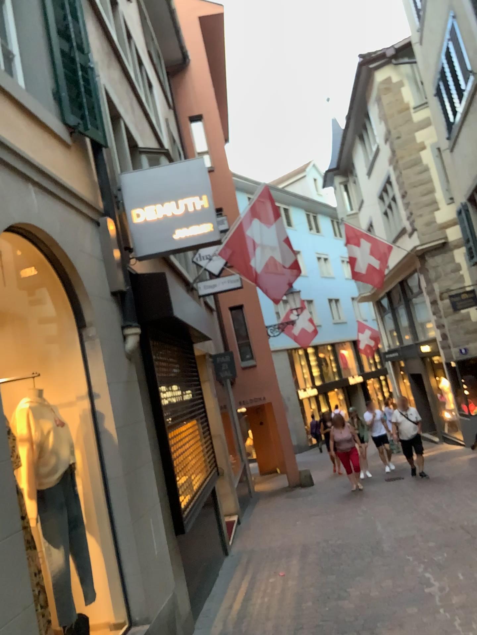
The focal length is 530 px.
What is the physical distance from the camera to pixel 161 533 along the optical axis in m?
3.89

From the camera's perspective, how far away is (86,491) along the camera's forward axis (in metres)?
3.49

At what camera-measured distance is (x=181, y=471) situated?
16.0 feet

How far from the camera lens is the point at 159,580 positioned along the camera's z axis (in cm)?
380

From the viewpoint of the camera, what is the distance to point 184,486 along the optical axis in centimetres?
486

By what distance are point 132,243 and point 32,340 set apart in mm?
1330

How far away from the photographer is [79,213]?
12.8 ft

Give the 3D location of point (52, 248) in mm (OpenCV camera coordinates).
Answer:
(-1204, -408, 3459)

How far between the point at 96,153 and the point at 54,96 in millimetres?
570

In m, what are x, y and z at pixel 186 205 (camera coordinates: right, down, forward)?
(-0.47, -0.96, 4.86)

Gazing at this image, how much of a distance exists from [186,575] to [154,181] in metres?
3.61

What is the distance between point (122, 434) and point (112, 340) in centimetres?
72

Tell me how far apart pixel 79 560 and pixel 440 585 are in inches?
114

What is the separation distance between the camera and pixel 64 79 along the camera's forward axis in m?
4.20

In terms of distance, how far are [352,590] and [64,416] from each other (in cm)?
289

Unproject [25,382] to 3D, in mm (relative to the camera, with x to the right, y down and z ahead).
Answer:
(-1534, 516, 3842)

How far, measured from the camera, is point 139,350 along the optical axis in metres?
4.36

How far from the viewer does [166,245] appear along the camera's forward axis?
487 cm
